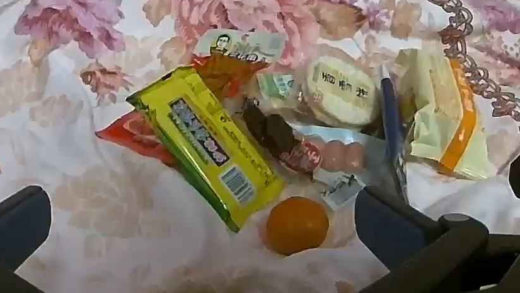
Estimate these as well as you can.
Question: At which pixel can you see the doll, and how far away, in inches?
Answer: The camera can't see the doll from here.

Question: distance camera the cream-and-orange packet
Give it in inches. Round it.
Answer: It's roughly 13 in from the lens.

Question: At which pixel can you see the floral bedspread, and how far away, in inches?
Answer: (84,172), 12 in

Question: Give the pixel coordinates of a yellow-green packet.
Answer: (207,146)

